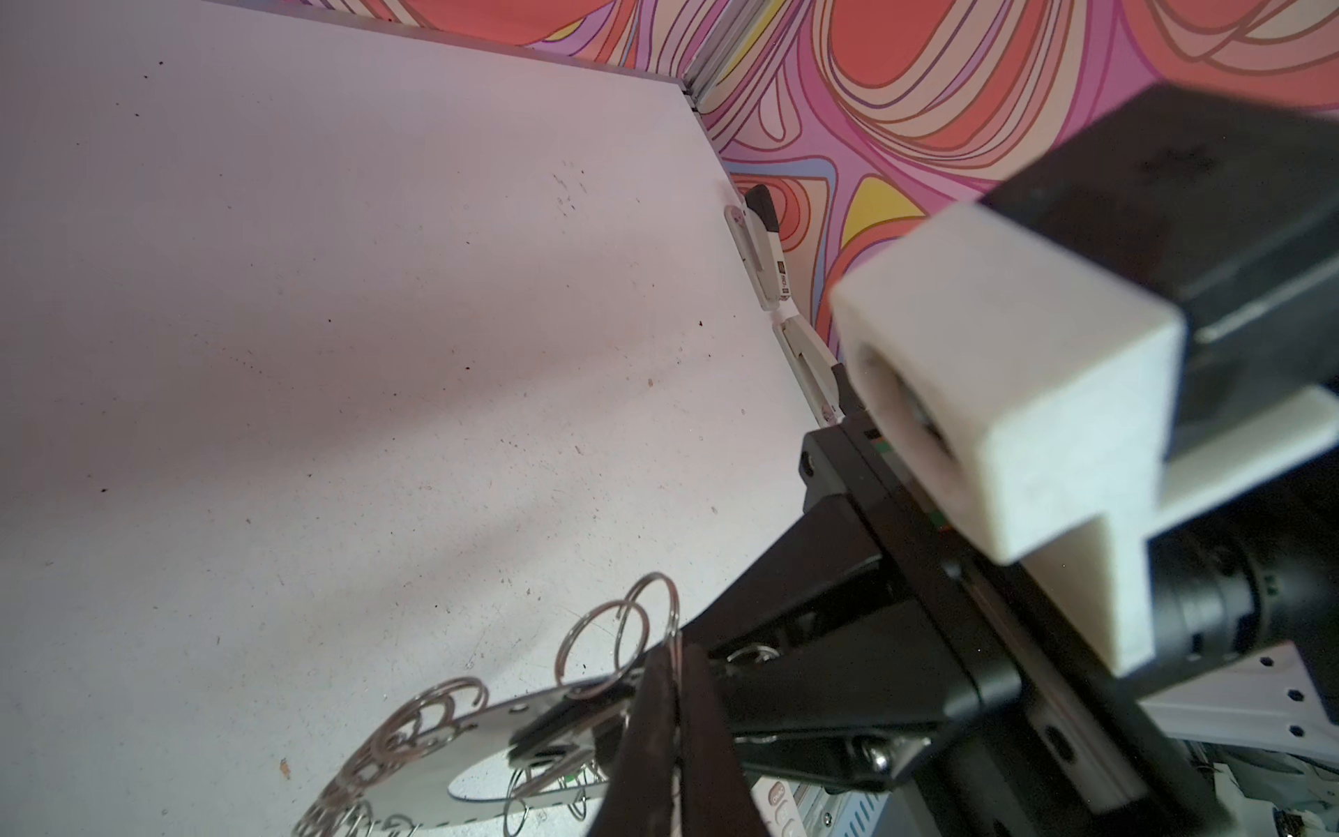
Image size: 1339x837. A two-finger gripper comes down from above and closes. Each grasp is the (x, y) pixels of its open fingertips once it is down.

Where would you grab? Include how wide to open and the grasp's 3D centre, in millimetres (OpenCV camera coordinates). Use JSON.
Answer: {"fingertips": [[590, 591], [612, 651]], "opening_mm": 44, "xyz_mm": [-56, 150, 359]}

